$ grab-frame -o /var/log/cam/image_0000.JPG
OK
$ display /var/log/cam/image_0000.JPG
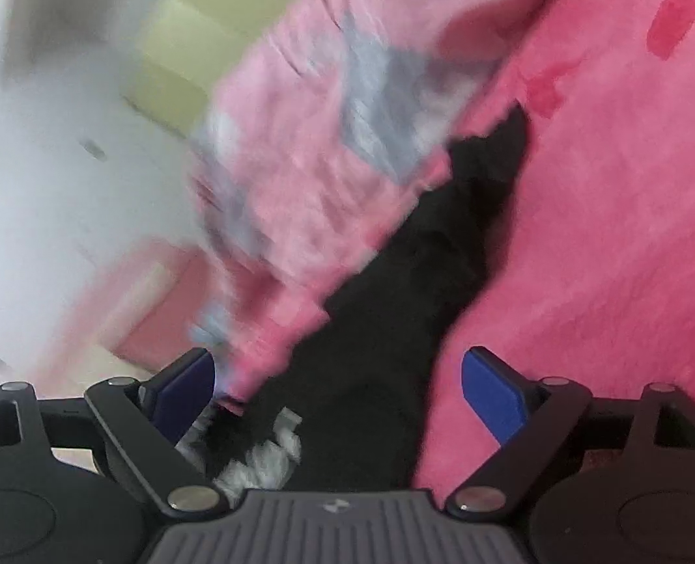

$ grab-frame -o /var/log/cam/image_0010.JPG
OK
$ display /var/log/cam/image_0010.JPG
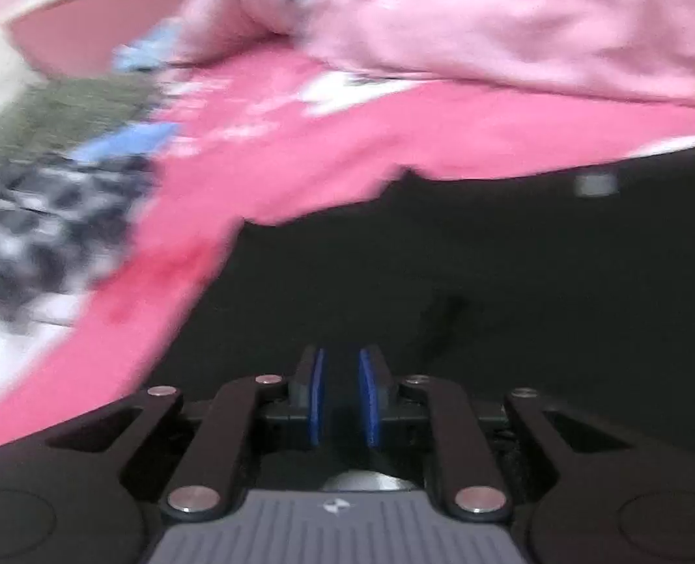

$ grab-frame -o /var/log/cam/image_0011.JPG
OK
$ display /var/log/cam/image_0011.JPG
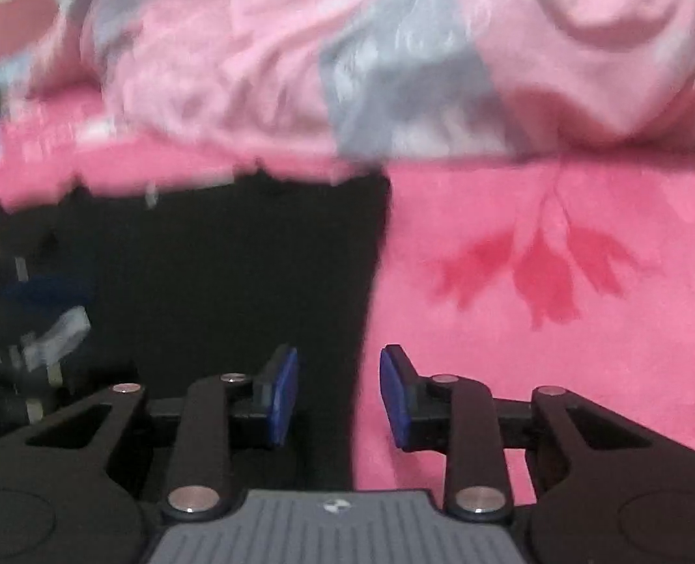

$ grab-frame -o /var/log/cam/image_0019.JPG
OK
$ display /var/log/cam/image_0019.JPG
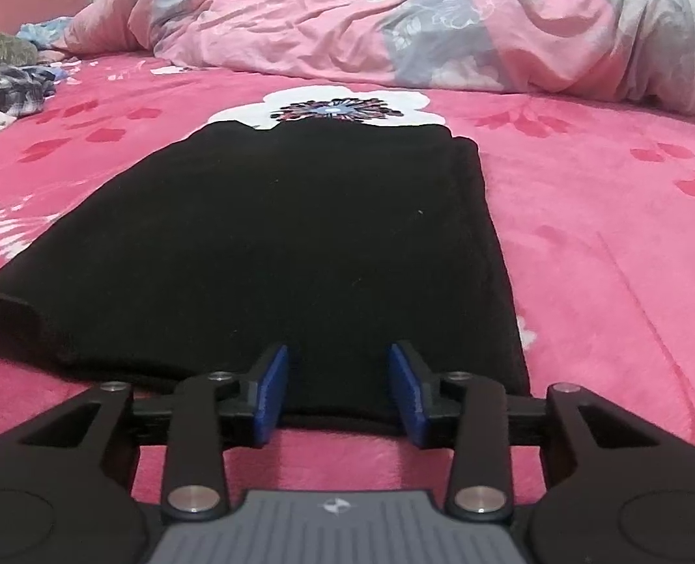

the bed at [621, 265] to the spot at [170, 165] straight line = 0.3 meters.
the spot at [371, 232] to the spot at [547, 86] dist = 0.5 meters.
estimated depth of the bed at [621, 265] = 0.2 meters.
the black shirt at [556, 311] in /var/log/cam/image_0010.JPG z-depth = 0.2 meters.
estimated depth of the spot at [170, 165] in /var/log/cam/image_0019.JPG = 0.3 meters.
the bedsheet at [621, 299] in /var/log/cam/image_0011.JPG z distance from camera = 0.2 meters.
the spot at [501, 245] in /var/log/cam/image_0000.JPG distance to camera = 0.2 meters.
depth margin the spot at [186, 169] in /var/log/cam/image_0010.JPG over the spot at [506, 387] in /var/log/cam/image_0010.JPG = 0.3 meters.
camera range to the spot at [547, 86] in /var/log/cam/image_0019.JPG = 0.6 meters.
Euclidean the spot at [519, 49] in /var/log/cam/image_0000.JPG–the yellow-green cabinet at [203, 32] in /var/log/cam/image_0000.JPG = 2.1 meters.
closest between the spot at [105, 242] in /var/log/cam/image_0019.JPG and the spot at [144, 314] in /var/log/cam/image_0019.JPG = The spot at [144, 314] in /var/log/cam/image_0019.JPG.
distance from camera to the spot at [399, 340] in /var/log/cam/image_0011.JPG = 0.2 meters.
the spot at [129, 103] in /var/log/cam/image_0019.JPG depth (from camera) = 0.6 meters.
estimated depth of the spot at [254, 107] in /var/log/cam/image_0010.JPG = 0.5 meters.
